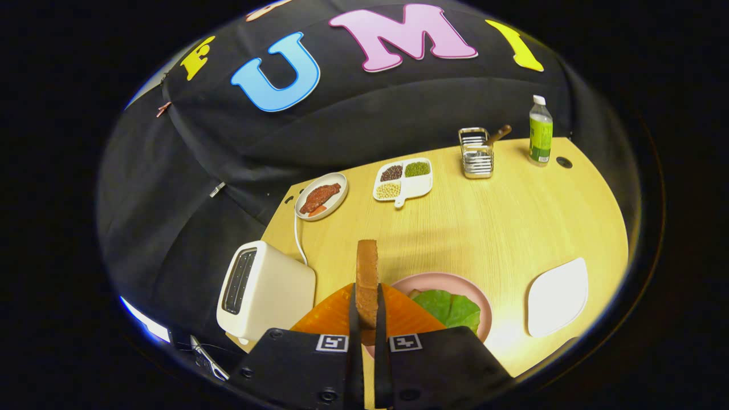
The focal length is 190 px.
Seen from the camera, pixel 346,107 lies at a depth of 20.8 inches.
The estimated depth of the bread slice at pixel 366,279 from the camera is 4.4 inches.
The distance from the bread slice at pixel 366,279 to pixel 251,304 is 8.6 inches.
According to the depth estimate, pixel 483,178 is 15.1 inches from the camera.
